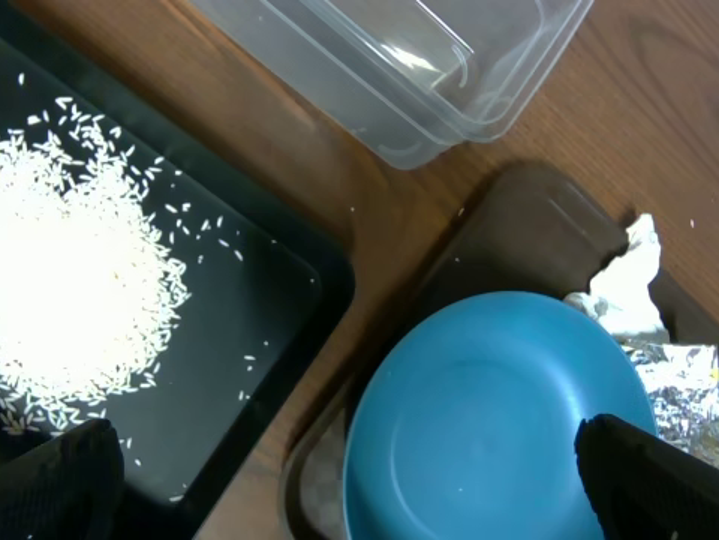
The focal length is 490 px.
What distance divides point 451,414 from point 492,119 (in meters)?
0.180

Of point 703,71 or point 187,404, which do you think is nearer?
point 187,404

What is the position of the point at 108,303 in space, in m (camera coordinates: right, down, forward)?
(-0.138, 0.019, 0.263)

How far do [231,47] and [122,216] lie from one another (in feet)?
0.412

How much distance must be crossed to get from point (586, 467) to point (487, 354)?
22.7 centimetres

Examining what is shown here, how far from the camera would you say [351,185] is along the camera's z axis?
1.030 feet

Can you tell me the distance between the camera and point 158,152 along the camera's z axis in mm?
278

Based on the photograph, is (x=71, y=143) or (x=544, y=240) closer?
(x=71, y=143)

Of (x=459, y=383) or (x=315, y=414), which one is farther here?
(x=459, y=383)

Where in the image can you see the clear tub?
(418, 75)

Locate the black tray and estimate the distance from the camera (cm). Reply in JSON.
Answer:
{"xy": [268, 314], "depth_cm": 28.8}

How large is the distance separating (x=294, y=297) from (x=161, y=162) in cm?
11.0

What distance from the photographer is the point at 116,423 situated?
10.16 inches

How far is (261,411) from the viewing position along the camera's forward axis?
0.275 meters

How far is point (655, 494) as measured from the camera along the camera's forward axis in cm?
7.5

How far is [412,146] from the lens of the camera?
0.958 feet

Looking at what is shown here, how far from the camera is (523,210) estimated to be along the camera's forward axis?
0.345 metres

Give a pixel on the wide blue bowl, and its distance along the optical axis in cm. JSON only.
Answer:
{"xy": [493, 405], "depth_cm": 32.0}

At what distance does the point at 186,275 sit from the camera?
0.276 meters

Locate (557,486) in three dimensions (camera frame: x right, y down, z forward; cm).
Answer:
(13.1, 14.3, 32.3)
